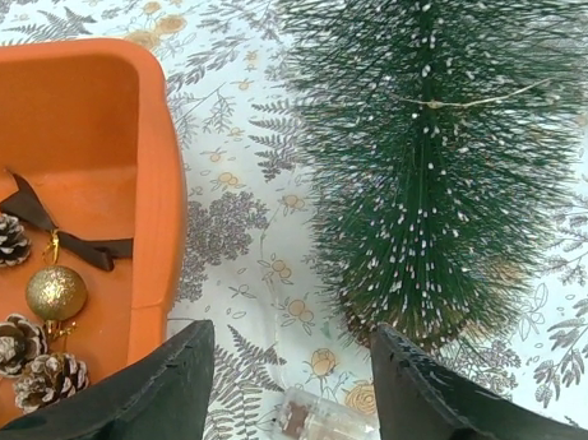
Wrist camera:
Which way would you flick the gold ball at (58,291), left or right from the camera's view, to shrink its gap to the bristly tree at (440,73)?
1: left
2: right
-> 2
From the camera's view, which of the two is not the rightmost: the bristly tree at (440,73) or the gold ball at (58,291)?
1: the gold ball
2: the bristly tree
-> 1
Which would a lidar pulse from the camera bounce back from later: the gold ball at (58,291) or the bristly tree at (440,73)?
1: the bristly tree
2: the gold ball
-> 2
With only the camera's flash as light, would the gold ball at (58,291) receive more flash light than the bristly tree at (440,73)?
1: no
2: yes
-> 1
